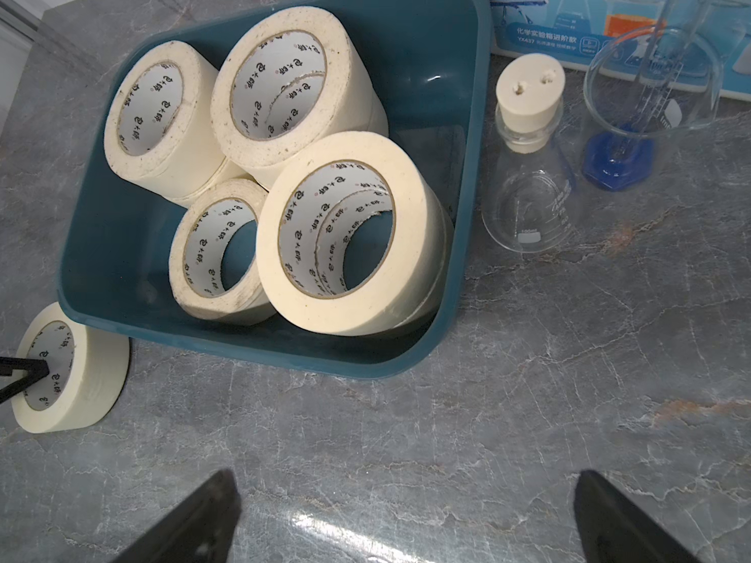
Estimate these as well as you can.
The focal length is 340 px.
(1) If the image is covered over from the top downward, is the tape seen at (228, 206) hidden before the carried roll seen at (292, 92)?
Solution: no
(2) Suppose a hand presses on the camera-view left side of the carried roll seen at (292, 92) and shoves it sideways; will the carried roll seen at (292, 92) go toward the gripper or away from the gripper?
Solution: toward the gripper
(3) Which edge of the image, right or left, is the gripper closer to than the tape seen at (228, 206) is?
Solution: right
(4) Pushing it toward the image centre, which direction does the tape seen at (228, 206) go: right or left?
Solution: right
